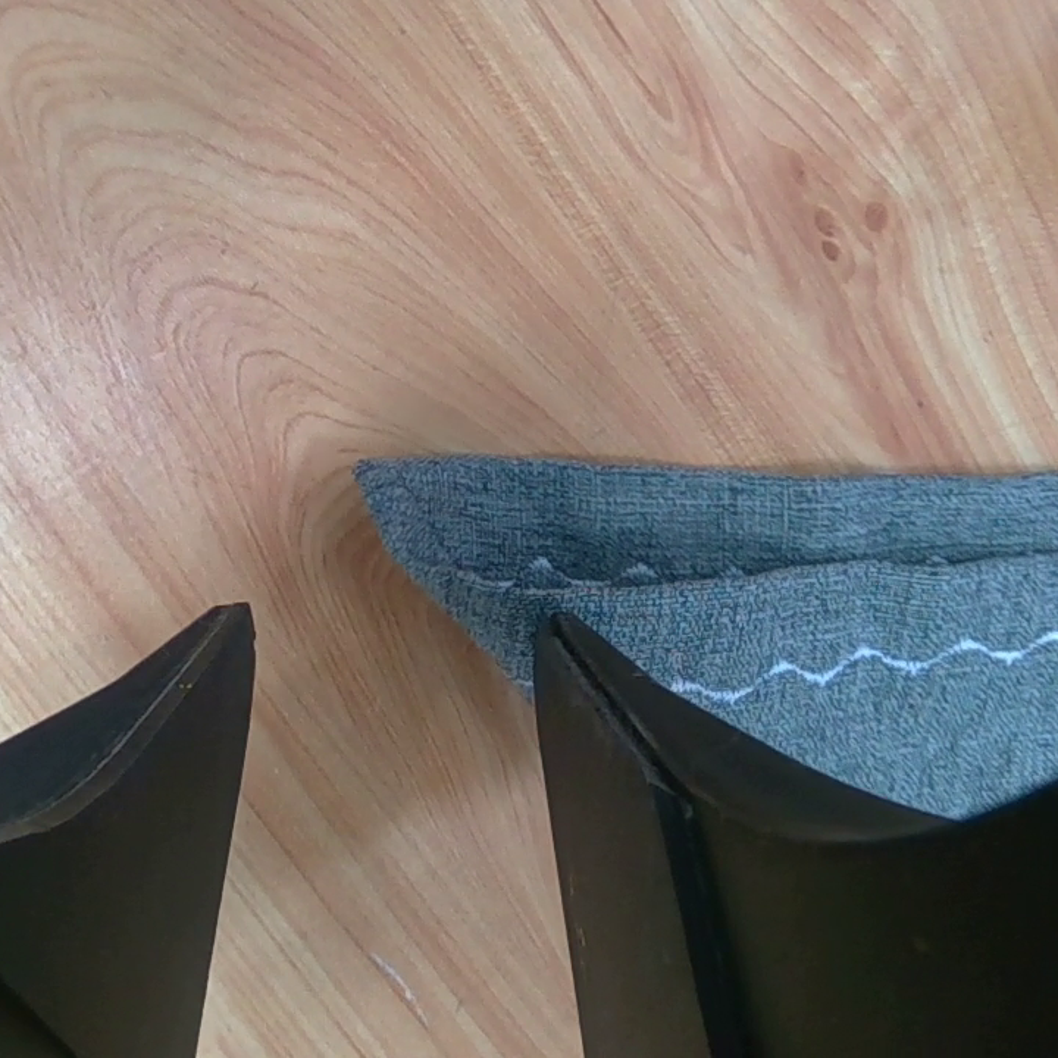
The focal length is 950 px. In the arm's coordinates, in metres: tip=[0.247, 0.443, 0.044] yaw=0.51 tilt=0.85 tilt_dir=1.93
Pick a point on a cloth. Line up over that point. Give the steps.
Cloth: pixel (976, 637)
Where the gripper would land: (369, 613)
Offset right in the image ≈ 0.121 m
Offset up in the image ≈ -0.007 m
Image right, in the arm's axes = (cos(yaw), sin(yaw)) = (cos(0.51), sin(0.51)) = (0.873, 0.488)
Image up, in the arm's axes = (-sin(yaw), cos(yaw)) = (-0.488, 0.873)
Move = offset right × image right + offset up × image up = 0.121 × (0.873, 0.488) + (-0.007) × (-0.488, 0.873) = (0.109, 0.053) m
Target = tip + move = (0.247, 0.443) + (0.109, 0.053) = (0.356, 0.496) m
Distance to move = √(0.109² + 0.053²) = 0.121 m
Lined up to begin with (within 0.02 m)? 0.121 ≥ 0.02, so no
